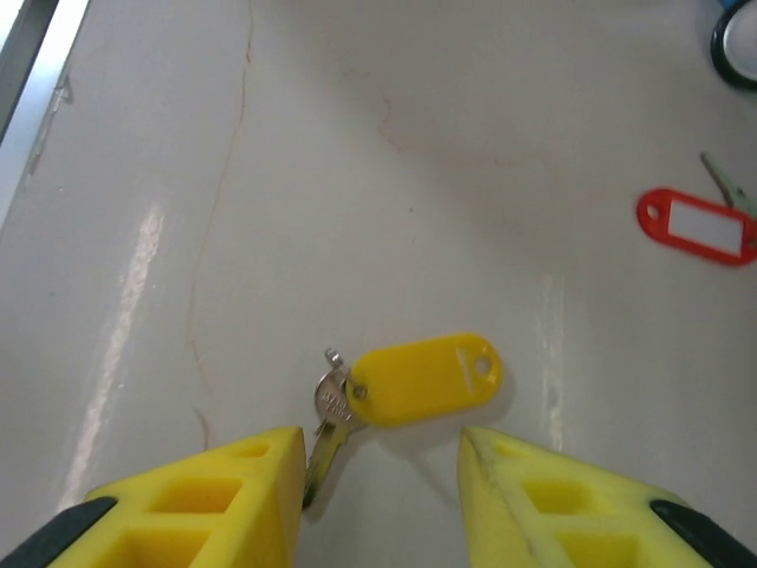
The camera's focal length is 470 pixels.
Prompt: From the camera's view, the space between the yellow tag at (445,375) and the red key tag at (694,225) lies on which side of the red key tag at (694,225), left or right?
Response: left

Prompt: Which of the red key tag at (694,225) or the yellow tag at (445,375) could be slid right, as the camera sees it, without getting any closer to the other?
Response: the red key tag

